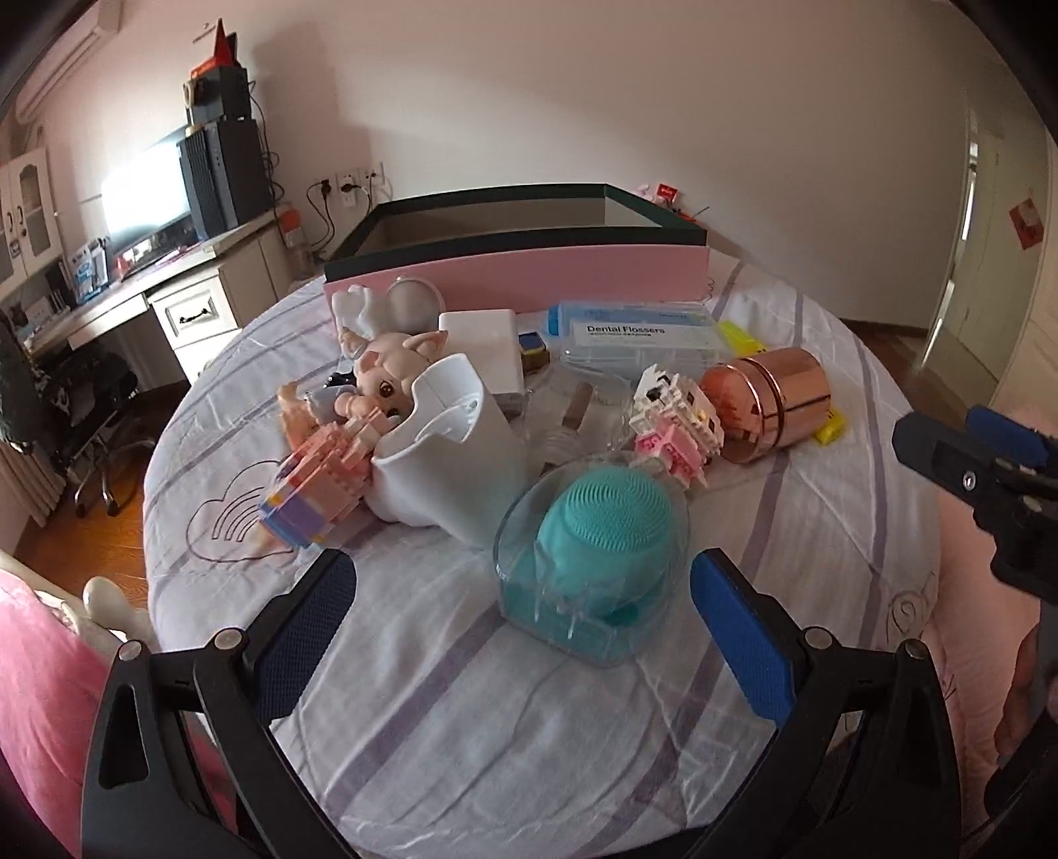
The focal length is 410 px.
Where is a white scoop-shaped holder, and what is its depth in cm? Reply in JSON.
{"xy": [449, 449], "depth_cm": 12.2}
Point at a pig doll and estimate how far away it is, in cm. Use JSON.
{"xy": [387, 373], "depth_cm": 16.9}
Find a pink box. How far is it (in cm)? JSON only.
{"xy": [523, 273], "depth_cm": 26.5}
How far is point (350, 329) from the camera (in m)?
0.225
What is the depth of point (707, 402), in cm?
15.9
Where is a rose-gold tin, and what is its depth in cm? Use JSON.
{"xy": [772, 404], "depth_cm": 14.9}
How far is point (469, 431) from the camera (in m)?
0.128
